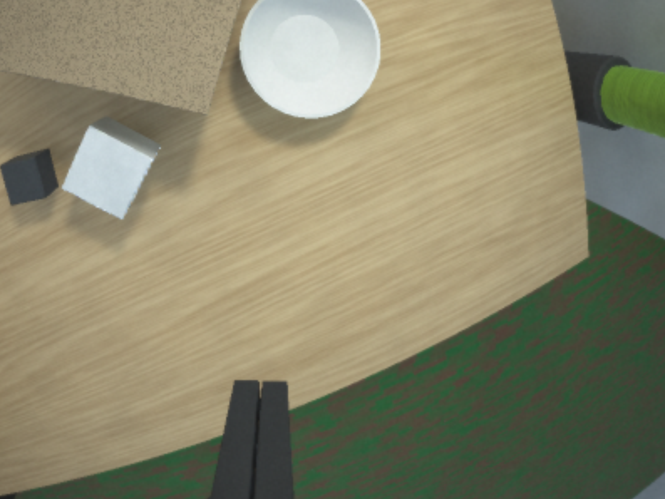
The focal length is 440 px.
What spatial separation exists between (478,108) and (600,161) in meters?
0.328

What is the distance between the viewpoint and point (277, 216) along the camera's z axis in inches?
15.93

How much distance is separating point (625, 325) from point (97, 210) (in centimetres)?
205.1

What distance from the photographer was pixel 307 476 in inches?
59.35

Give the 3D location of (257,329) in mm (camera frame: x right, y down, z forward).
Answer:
(-78, 84, 451)

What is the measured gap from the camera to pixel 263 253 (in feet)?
1.368

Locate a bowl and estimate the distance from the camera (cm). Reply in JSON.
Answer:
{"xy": [310, 47], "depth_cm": 34.4}

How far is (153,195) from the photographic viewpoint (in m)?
0.366

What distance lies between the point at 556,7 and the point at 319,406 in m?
1.249

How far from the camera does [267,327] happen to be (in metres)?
0.453

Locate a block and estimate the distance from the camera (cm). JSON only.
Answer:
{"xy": [111, 166], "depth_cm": 29.5}

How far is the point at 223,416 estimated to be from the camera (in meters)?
0.493

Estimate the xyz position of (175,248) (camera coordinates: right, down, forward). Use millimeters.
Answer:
(-147, 0, 392)

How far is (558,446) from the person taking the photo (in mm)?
1946

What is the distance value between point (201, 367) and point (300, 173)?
23.9 centimetres

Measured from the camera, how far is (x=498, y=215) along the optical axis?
18.41 inches
